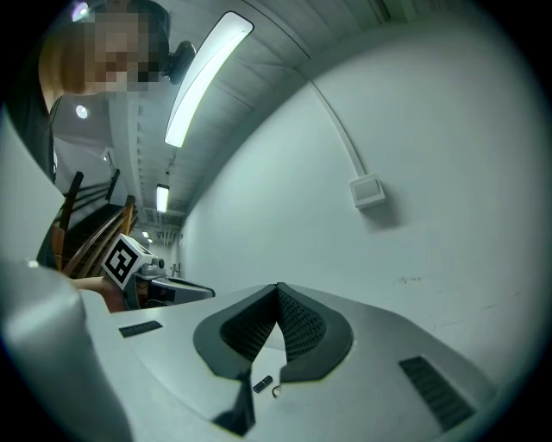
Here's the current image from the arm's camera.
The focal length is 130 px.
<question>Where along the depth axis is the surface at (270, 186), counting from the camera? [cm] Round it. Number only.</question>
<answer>70</answer>
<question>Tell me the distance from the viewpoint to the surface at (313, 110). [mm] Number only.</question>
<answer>543</answer>
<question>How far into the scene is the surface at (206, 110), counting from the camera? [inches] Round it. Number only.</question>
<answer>40</answer>
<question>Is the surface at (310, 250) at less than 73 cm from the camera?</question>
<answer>Yes.</answer>
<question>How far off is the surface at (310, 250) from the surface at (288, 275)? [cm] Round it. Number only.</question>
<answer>15</answer>
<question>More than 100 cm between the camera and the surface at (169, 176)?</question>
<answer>Yes.</answer>
